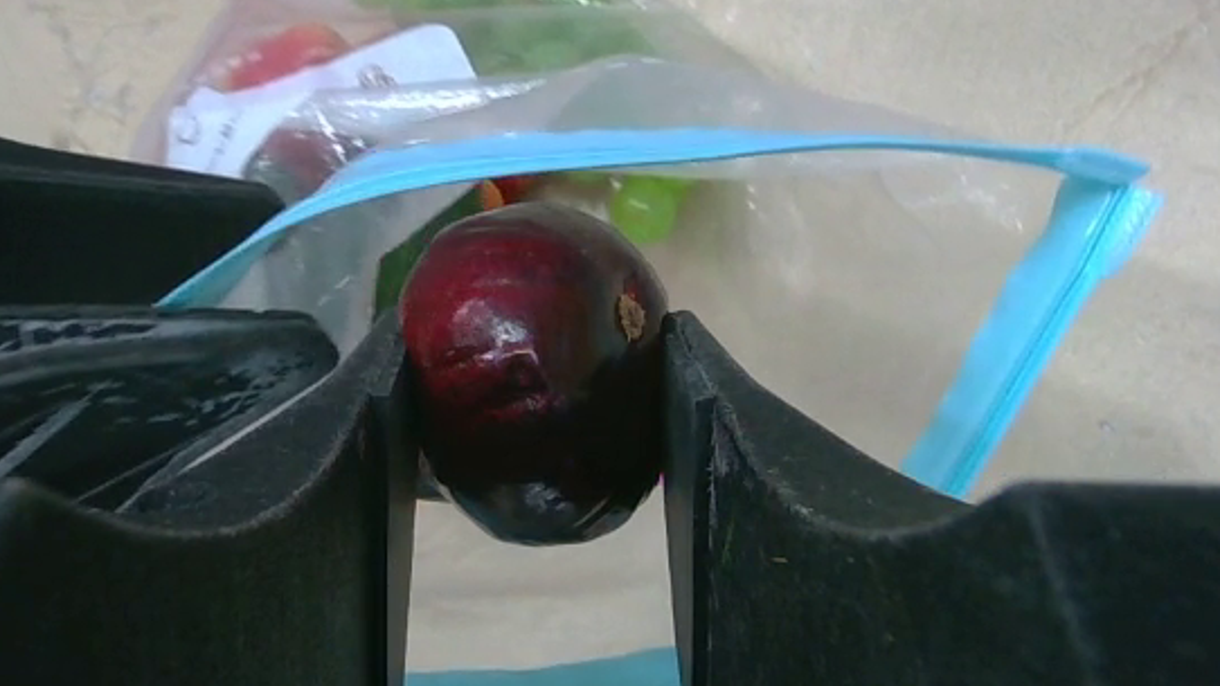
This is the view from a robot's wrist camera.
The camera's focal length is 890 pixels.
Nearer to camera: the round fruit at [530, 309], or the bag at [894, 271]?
The round fruit
